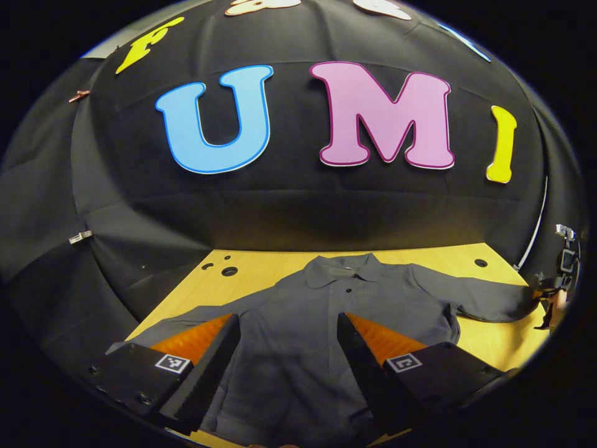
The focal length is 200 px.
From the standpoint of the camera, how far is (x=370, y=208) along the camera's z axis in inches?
20.35

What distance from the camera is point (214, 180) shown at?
19.81 inches

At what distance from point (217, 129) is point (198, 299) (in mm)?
523

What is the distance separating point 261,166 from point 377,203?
0.320 meters

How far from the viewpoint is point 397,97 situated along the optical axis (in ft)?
1.093

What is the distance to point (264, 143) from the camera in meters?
0.437

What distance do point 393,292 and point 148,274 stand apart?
861 millimetres

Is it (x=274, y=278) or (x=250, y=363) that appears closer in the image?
(x=250, y=363)

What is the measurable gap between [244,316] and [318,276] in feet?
0.770

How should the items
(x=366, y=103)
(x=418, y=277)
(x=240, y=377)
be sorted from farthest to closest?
(x=418, y=277)
(x=366, y=103)
(x=240, y=377)

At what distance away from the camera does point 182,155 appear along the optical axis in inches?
18.04

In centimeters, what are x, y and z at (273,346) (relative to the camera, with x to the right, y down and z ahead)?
(-4.5, 26.2, 30.9)

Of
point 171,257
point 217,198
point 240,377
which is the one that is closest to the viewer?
point 240,377

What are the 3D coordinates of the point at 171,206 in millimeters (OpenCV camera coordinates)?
(-420, -68, 566)

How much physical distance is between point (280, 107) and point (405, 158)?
0.326 metres

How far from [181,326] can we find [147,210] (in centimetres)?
48.9

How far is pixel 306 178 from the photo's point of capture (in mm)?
484

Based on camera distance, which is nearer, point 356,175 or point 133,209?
point 356,175

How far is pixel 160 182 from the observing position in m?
0.511

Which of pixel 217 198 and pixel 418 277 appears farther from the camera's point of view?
pixel 217 198

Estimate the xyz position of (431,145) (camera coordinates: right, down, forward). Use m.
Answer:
(0.332, -0.223, 0.379)

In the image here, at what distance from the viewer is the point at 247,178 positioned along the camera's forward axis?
19.57 inches

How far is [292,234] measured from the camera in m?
0.602
